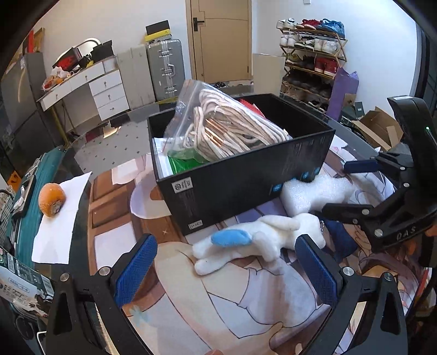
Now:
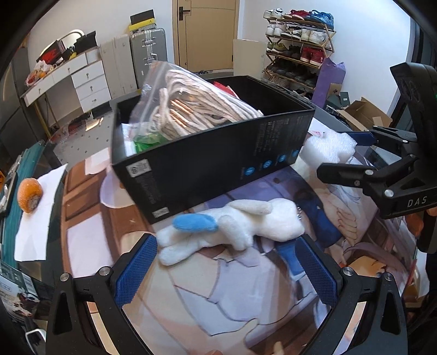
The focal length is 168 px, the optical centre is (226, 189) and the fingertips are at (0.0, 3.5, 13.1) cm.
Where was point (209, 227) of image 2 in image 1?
[243, 241]
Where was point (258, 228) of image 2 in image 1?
[285, 242]
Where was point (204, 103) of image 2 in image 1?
[237, 123]
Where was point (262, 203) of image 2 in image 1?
[290, 220]
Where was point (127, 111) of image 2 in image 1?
[157, 125]
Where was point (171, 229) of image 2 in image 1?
[208, 243]
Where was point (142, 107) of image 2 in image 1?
[176, 123]
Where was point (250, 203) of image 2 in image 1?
[280, 220]
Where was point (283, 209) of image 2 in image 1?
[308, 225]
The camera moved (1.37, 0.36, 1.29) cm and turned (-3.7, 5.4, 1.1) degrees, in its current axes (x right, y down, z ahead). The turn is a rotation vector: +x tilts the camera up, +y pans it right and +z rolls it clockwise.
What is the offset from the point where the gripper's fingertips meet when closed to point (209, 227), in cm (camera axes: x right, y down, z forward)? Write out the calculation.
Match in image 1: (243, 241)
Lens distortion: small
Corrected for the turn = (243, 241) rotated by (3.7, -5.4, -1.1) degrees = (228, 229)
Parallax in x = 228 − 209 = 19 px
Pixels from centre = 228 − 226 = 2 px
Depth = (focal length × move right − pixels from centre × move ahead) ÷ parallax = (168 × 1.37 − 2 × 1.29) ÷ 19 = (230.16 − 2.58) ÷ 19 = 227.58 ÷ 19 = 12.0 cm
Right of the camera = (x − centre x) × depth ÷ focal length = (209 − 226) × 12.0 ÷ 168 = -1.2 cm
Down from the camera = (y − centre y) × depth ÷ focal length = (227 − 189) × 12.0 ÷ 168 = 2.7 cm
From the fingertips = (right, down, depth) − fingertips = (-1.2, 2.7, 12.0) − (0.0, 3.5, 13.1) = (-1.2, -0.8, -1.1) cm
If I closed now, would that point be between the fingertips? maybe
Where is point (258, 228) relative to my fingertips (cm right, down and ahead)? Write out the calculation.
Match in image 1: (285, 242)
Lens distortion: too large to triangulate
Depth by eye ≈ 12.0 cm
Right of the camera ≈ 2.4 cm
Down from the camera ≈ 2.9 cm
From the fingertips = (right, down, depth) − fingertips = (2.4, 2.9, 12.0) − (0.0, 3.5, 13.1) = (2.4, -0.6, -1.1) cm
If I closed now, would that point be between the fingertips? maybe
